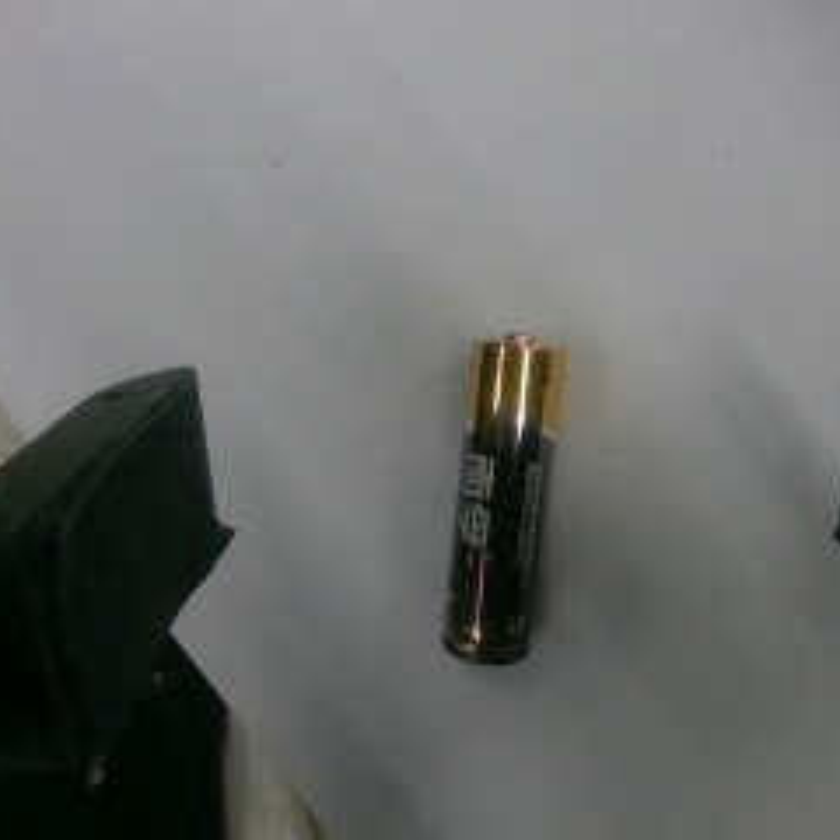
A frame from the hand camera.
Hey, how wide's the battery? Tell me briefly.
The width of the battery is 0.5 in.
